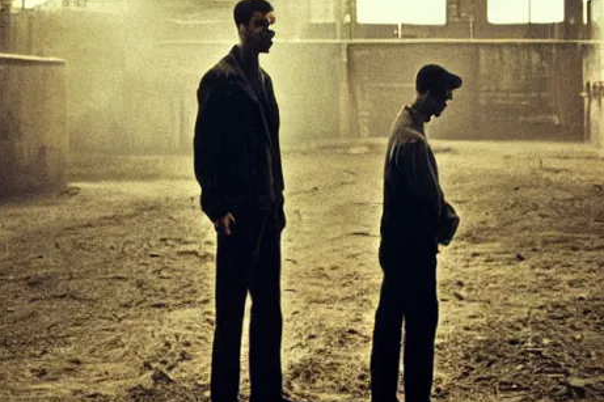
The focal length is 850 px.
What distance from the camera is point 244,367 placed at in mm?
5604

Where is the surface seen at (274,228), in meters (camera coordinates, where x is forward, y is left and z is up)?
(4.55, 0.15, -0.15)

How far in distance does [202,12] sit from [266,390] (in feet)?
55.6

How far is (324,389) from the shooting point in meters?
5.15

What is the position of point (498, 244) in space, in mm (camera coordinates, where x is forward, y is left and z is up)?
(9269, -2141, -470)

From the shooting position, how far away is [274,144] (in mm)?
4573

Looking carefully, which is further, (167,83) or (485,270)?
(167,83)

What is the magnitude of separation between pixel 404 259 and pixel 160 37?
17657 mm

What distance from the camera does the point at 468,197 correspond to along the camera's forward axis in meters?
12.1

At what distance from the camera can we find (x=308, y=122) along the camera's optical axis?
2326 centimetres

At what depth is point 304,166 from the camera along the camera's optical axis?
16.4 metres

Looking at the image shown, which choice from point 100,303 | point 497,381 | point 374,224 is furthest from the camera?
point 374,224

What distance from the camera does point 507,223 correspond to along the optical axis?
10259 millimetres

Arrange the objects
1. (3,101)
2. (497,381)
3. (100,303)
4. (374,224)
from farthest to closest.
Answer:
1. (3,101)
2. (374,224)
3. (100,303)
4. (497,381)

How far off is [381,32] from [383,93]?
1959 millimetres

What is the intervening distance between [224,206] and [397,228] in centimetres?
88

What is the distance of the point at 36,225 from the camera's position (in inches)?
415

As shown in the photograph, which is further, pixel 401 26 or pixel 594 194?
pixel 401 26

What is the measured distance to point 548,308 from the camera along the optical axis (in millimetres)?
6754

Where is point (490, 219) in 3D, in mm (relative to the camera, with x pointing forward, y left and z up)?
(10502, -2331, -225)

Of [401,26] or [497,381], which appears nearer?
[497,381]

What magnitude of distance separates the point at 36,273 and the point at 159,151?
13414 mm

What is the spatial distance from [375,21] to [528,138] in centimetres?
554
